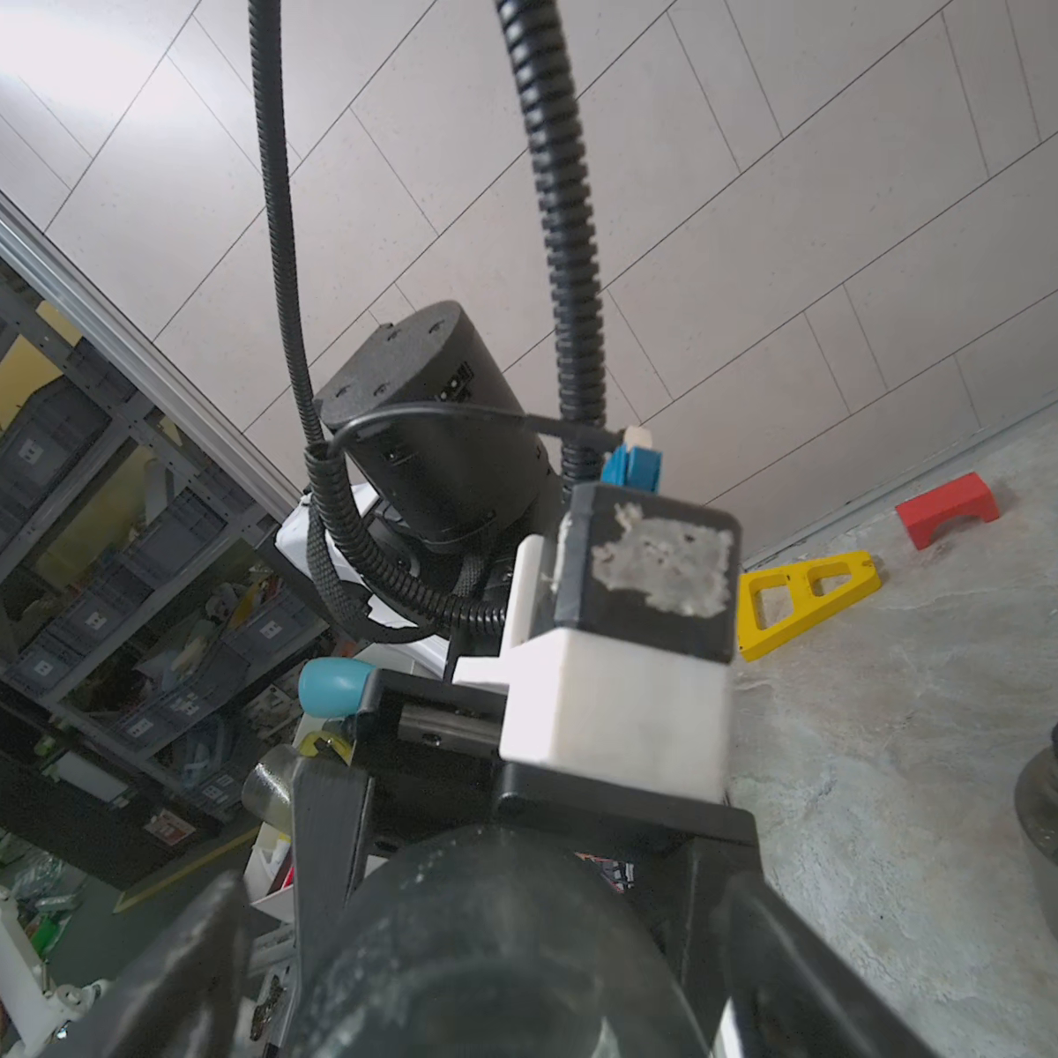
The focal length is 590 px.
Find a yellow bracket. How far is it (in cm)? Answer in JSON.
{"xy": [814, 607], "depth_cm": 53.1}
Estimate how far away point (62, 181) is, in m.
0.556
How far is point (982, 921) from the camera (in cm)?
33.9
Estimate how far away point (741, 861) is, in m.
0.107
